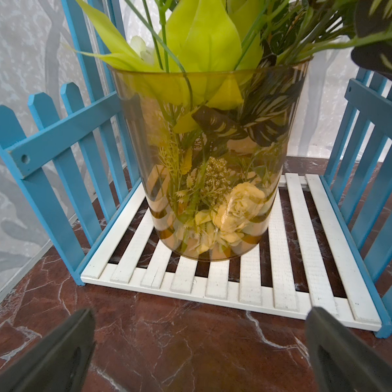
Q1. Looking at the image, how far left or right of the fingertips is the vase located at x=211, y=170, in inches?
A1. right: 0.4 in

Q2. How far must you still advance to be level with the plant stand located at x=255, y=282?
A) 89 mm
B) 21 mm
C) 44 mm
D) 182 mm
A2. A

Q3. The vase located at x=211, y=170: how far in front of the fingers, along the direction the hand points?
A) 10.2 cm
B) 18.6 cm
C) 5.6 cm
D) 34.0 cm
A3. A

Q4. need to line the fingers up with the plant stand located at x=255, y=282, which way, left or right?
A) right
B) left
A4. A

